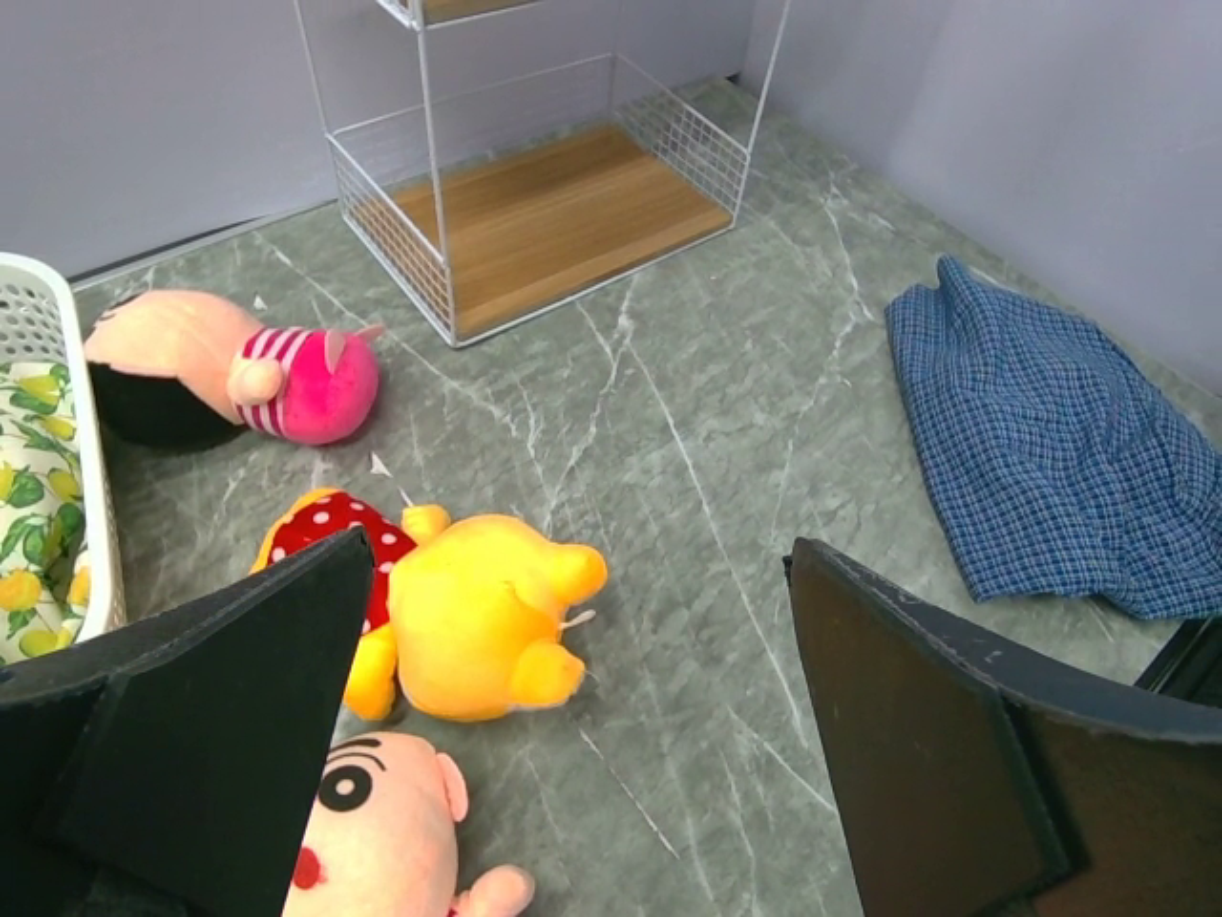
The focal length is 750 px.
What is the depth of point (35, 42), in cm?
48.2
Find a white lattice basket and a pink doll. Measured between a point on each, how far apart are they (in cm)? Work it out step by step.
White lattice basket: at (41, 329), depth ≈ 49.3 cm
Pink doll: at (188, 371), depth ≈ 45.0 cm
Offset across the image ≈ 12.8 cm
Depth offset = 49.3 − 45.0 = 4.3 cm
Straight-line distance = √(offset across the image² + depth offset²) = √(12.8² + 4.3²) = 13.5 cm
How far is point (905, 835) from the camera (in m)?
0.091
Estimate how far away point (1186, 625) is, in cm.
49.4
